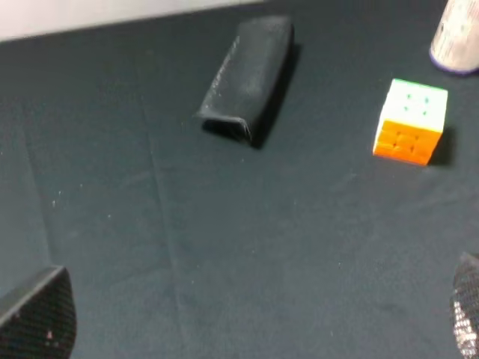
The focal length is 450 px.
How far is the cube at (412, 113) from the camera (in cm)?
46.2
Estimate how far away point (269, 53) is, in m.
0.55
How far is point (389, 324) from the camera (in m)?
0.39
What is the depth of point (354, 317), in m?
0.39
